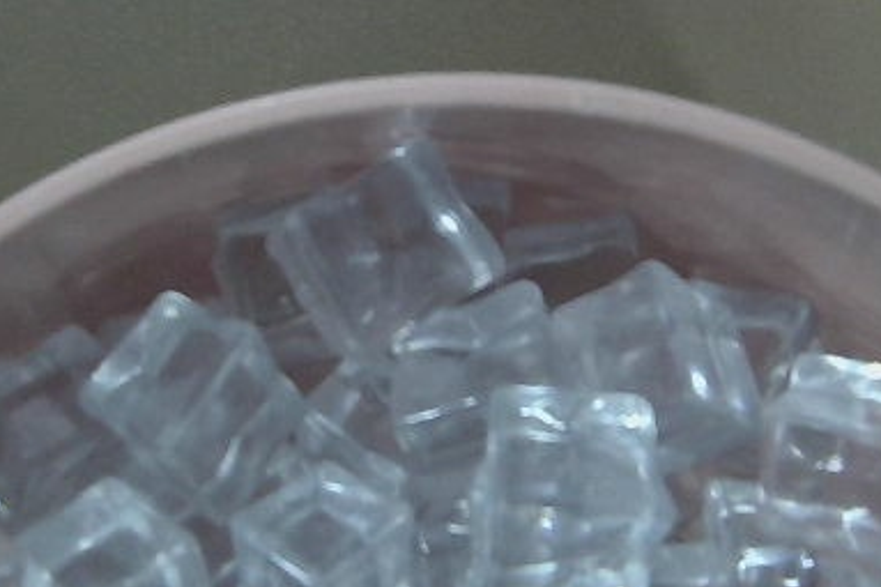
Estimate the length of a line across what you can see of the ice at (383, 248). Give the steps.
True size ≈ 2.3 cm
Opposite edges: (344, 185), (424, 314)
Size in pixels = √((424 - 344)² + (314 - 185)²) = 152 px
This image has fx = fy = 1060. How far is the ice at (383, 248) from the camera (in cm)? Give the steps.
Depth = focal length × true size / size in pixels = 1060 × 2.3 / 152 = 16.0 cm
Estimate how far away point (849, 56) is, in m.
0.21
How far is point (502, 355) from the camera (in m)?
0.16
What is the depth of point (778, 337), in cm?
16.8
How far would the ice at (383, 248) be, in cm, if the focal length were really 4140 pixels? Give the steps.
Depth = focal length × true size / size in pixels = 4140 × 2.3 / 152 = 62.6 cm
